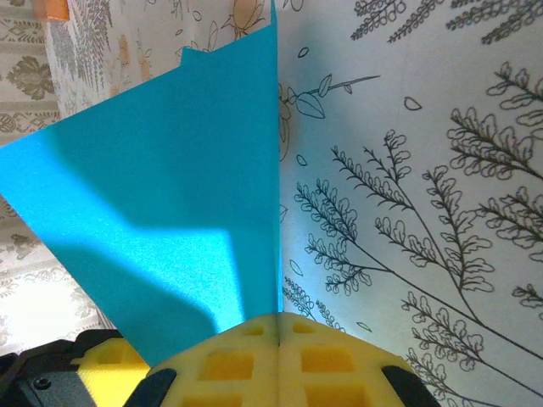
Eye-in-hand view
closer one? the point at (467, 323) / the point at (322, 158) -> The point at (467, 323).
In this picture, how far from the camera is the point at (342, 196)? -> About 90 mm.
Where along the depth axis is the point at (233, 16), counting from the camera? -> About 112 mm.
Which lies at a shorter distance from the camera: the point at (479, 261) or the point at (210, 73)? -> The point at (479, 261).
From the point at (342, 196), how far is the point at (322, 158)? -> About 12 mm.
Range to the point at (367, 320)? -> About 91 mm.
